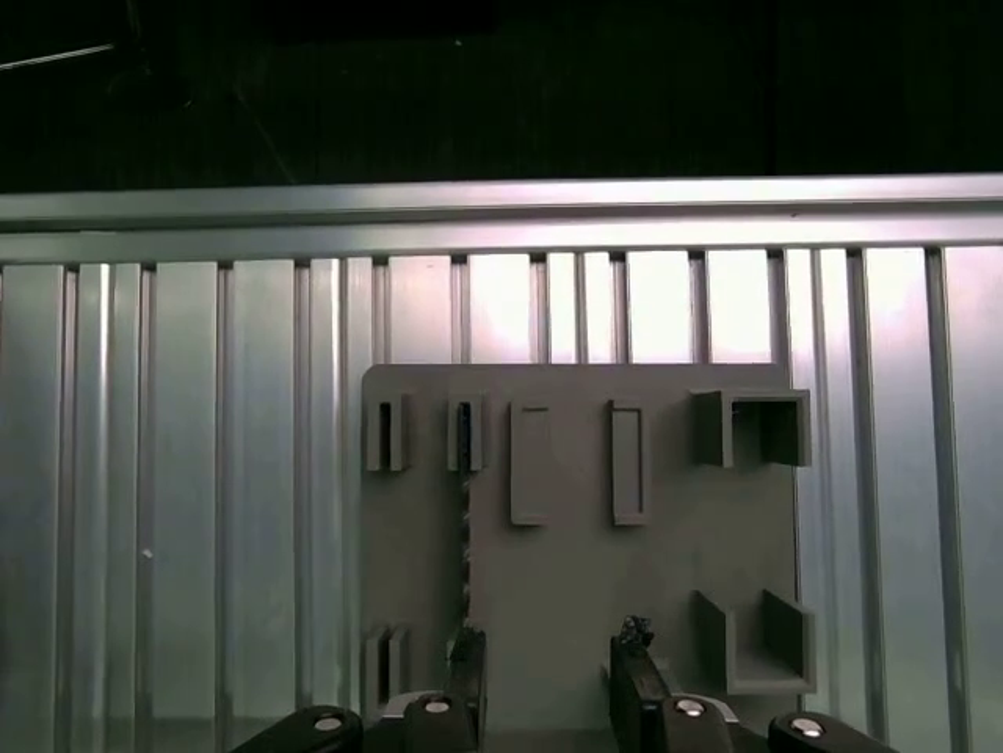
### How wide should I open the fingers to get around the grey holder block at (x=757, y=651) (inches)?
1.9

